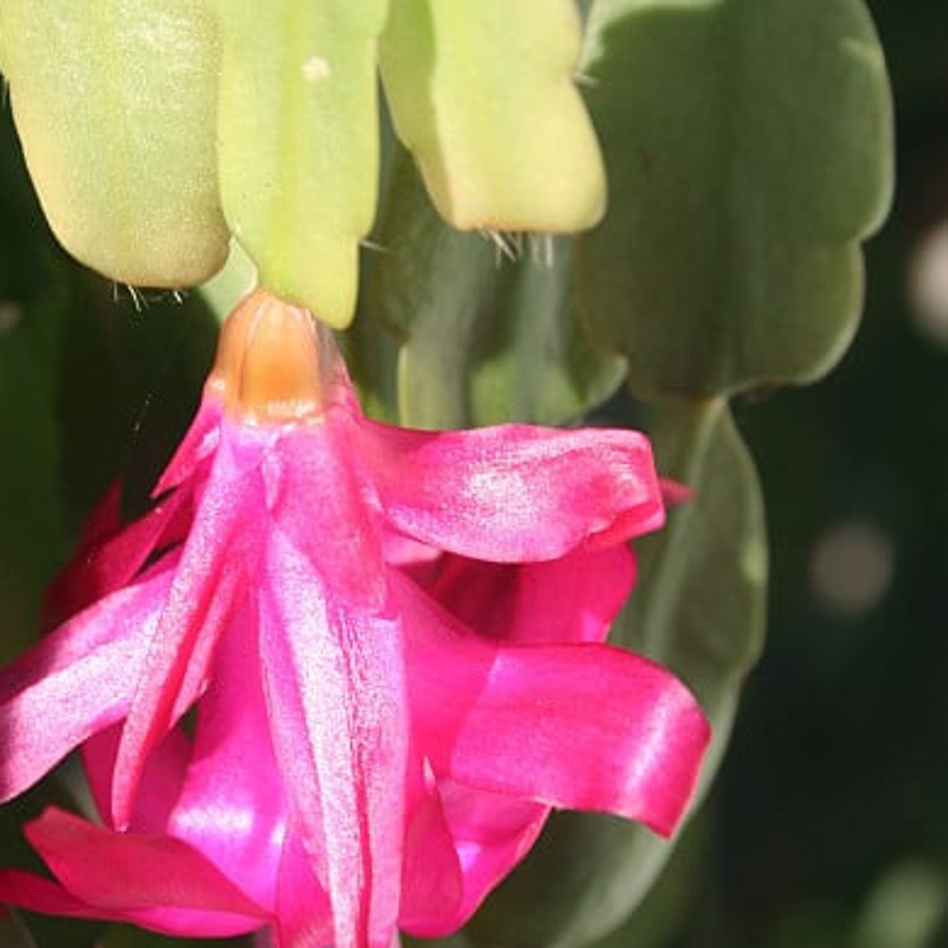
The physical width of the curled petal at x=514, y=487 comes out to 0.9 centimetres.
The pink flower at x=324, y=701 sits 22.4 centimetres from the camera.
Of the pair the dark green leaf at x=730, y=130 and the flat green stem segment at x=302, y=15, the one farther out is the dark green leaf.
